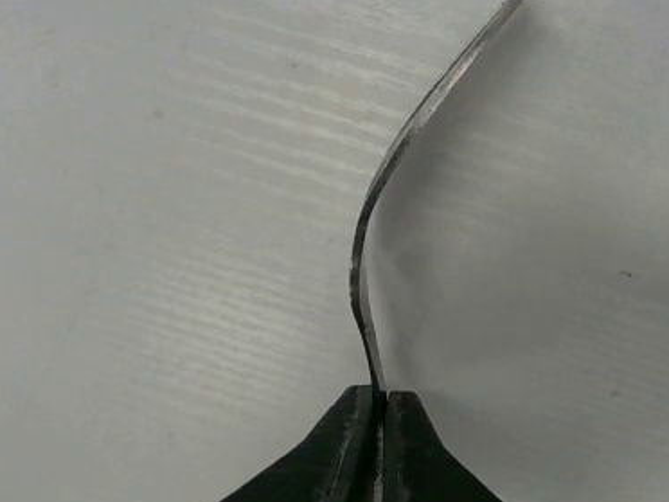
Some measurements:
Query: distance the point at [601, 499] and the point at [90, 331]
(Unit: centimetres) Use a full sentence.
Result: In the real scene, the point at [601, 499] and the point at [90, 331] are separated by 12 centimetres, point to point.
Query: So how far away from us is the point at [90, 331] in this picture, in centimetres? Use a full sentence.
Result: From the lens, the point at [90, 331] is about 17 centimetres away.
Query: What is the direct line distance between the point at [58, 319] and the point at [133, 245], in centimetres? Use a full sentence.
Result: In the real scene, the point at [58, 319] and the point at [133, 245] are separated by 3 centimetres, point to point.
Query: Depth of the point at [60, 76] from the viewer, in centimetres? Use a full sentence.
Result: The point at [60, 76] has a depth from the camera of 16 centimetres.
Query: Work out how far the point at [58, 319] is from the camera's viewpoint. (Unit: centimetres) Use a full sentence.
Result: Along the camera's viewing axis, the point at [58, 319] is 17 centimetres out.
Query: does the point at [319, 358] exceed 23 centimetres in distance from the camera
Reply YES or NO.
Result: NO
